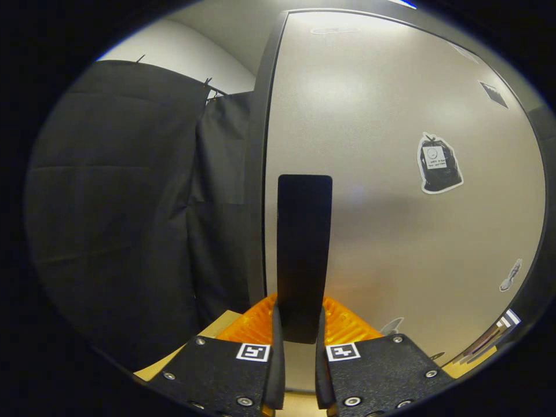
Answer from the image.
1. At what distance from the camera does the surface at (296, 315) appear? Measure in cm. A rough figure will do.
About 11 cm.
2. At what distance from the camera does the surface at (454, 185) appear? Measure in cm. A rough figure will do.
About 10 cm.
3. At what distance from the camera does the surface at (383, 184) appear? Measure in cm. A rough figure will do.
About 12 cm.
